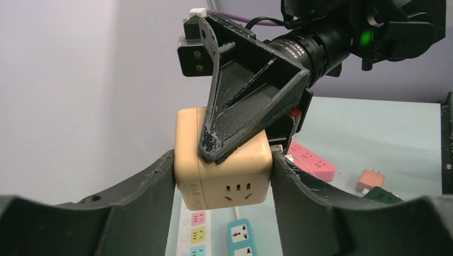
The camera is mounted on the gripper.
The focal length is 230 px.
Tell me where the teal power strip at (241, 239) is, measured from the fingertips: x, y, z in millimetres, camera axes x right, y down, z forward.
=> (28, 207, 314)
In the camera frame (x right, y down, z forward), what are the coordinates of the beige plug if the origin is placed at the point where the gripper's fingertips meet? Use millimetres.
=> (2, 14, -13)
